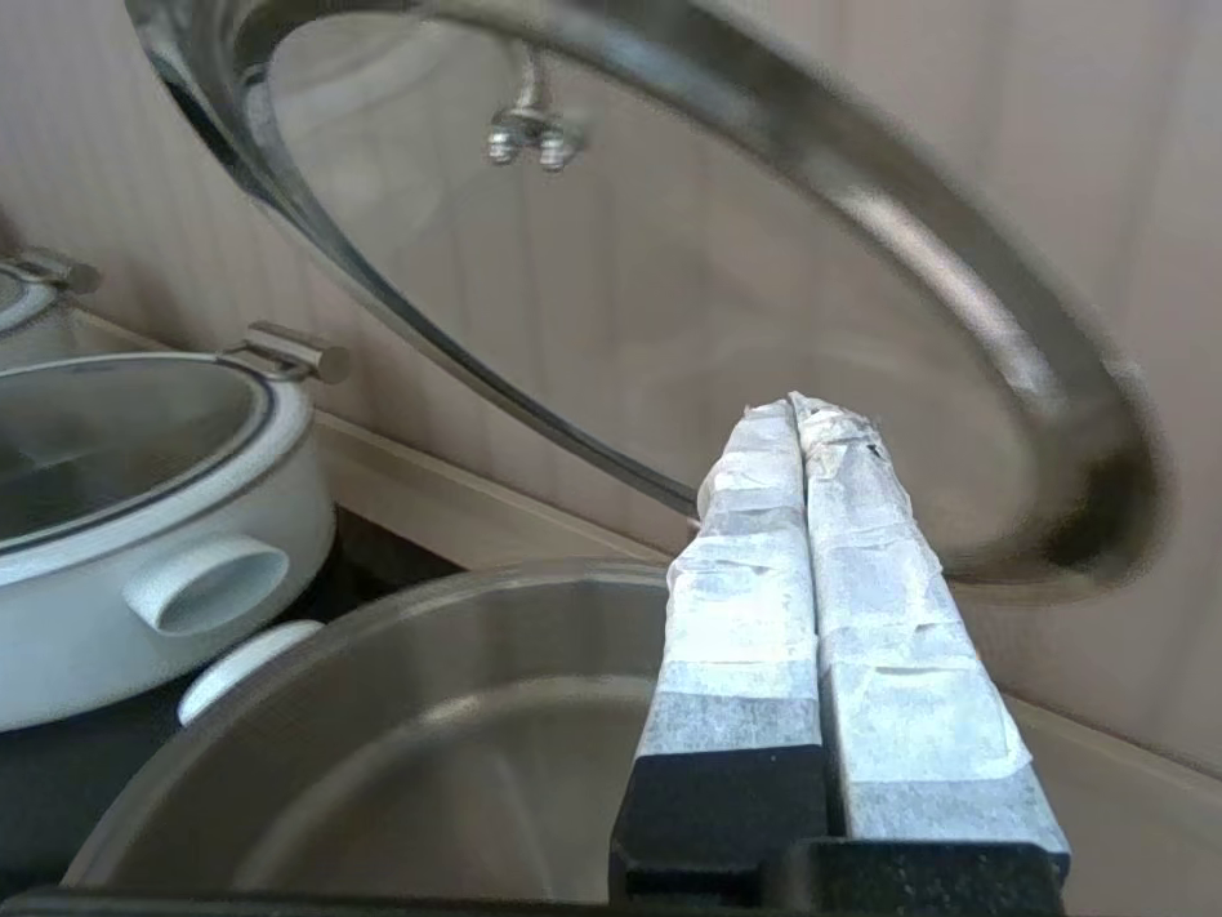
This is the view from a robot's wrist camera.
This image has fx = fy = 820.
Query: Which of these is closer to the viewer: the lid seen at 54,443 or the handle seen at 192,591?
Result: The handle.
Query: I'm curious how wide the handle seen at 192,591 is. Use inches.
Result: 2.1 inches.
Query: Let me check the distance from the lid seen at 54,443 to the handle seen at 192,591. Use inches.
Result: 10.9 inches.
